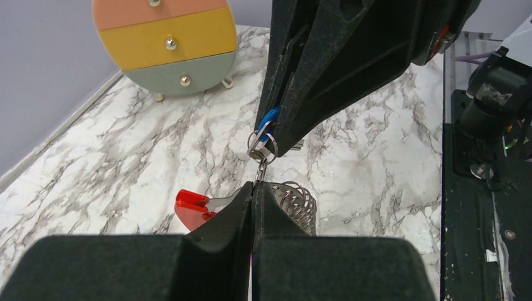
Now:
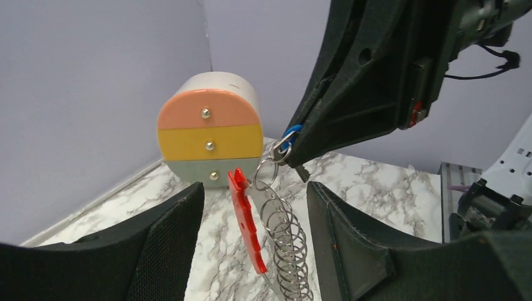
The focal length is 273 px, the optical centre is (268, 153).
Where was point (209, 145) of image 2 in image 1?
[170, 43]
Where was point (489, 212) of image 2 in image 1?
[506, 86]
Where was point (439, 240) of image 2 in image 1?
[439, 122]
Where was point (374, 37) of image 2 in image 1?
moved
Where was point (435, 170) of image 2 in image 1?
hidden
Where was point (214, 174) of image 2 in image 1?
[184, 78]
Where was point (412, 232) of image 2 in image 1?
[411, 116]
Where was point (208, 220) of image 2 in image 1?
[189, 132]
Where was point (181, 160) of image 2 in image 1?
[142, 67]
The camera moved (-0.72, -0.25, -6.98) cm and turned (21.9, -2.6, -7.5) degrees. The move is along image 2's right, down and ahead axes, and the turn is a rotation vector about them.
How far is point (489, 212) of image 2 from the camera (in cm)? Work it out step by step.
Same point in image 1: (506, 86)
Lens distortion: small
Without the rotation = (506, 86) rotated by (-21.9, 2.6, 7.5) degrees = (529, 225)
Shift in x = 529 - 489 = 40 px
Pixels from centre = 529 - 268 = 261 px
Depth = (focal length * move right - pixels from centre * move ahead) / shift = (273 * (-0.72) - 261 * (-6.98)) / 40 = (-196.56 - (-1821.78)) / 40 = 1625.22 / 40 = 40.6 cm
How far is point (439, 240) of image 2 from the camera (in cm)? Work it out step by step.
Same point in image 1: (439, 122)
Lens distortion: small
Without the rotation = (439, 122) rotated by (-21.9, 2.6, 7.5) degrees = (461, 255)
Shift in x = 461 - 439 = 22 px
Pixels from centre = 461 - 268 = 193 px
Depth = (focal length * move right - pixels from centre * move ahead) / shift = (273 * (-0.72) - 193 * (-6.98)) / 22 = (-196.56 - (-1347.14)) / 22 = 1150.58 / 22 = 52.3 cm
